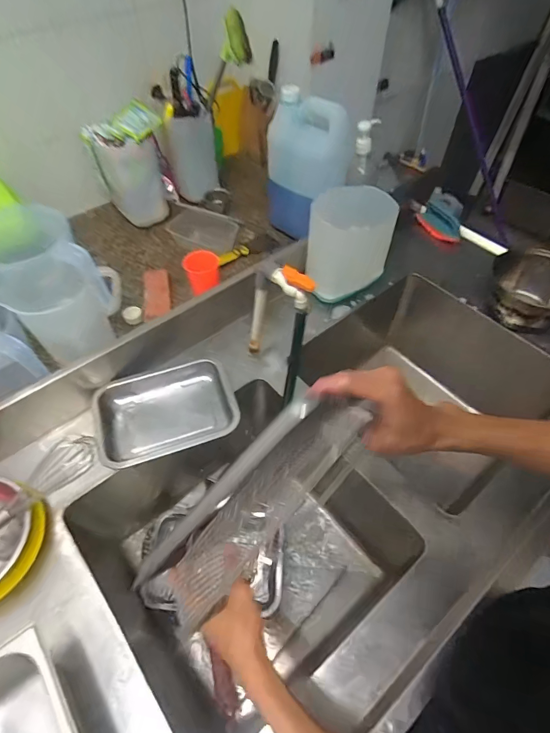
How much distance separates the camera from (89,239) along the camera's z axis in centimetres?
107.5

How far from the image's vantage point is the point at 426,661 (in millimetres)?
530

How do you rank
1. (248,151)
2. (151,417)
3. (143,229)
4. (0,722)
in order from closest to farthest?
(0,722) → (151,417) → (143,229) → (248,151)

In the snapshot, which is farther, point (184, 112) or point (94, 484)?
point (184, 112)

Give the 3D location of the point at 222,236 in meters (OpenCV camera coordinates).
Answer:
(-0.145, -0.359, 1.100)

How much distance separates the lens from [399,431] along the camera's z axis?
0.384 meters

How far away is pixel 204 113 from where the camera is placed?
43.66 inches

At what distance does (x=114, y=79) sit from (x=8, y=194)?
17.25 inches

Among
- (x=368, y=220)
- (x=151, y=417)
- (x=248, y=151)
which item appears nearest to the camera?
(x=151, y=417)

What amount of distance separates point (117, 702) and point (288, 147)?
3.583 feet

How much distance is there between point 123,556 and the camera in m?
0.932

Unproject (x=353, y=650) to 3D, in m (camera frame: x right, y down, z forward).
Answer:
(0.113, 0.410, 0.547)

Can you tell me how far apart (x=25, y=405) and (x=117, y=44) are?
93.2 cm

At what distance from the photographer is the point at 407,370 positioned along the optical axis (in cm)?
121.8

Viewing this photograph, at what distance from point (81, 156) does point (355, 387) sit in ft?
3.772

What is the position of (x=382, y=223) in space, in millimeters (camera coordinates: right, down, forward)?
(241, -318, 898)

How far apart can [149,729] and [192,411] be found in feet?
1.619

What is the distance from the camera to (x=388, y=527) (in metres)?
0.898

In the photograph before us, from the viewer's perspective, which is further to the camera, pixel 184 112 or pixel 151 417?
pixel 184 112

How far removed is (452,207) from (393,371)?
102.97 inches

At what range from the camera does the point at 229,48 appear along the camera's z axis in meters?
0.898

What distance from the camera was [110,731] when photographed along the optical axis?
1.644 feet

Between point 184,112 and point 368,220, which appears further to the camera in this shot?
point 184,112
